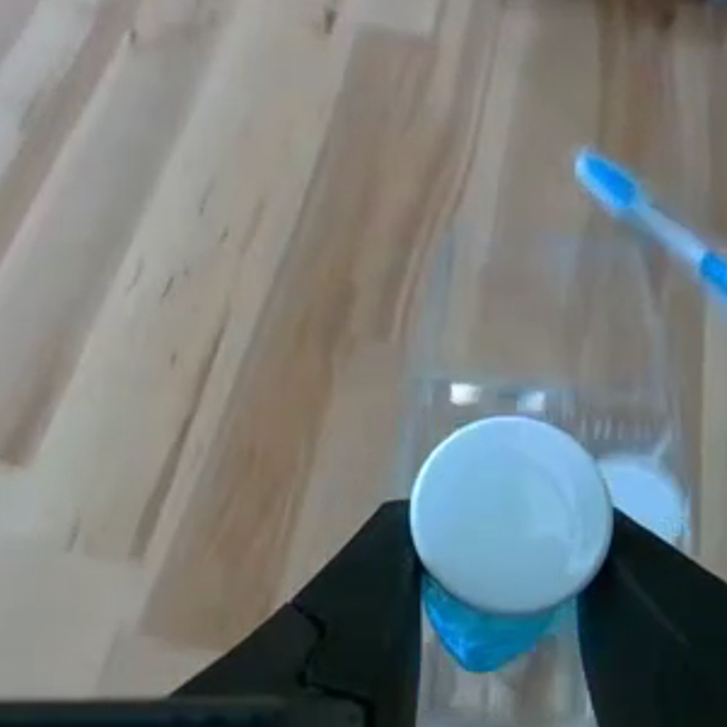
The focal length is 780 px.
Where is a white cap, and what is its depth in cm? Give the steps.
Pixel: (508, 496)
Endpoints: (411, 514), (609, 514)
Span in pixels = 609 − 411 = 198 px
True span ≈ 2.2 cm
Depth = focal length × true span ÷ span in pixels = 780 × 2.2 ÷ 198 = 8.7 cm
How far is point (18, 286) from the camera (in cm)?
29.0
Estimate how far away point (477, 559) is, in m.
0.084
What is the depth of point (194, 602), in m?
0.242
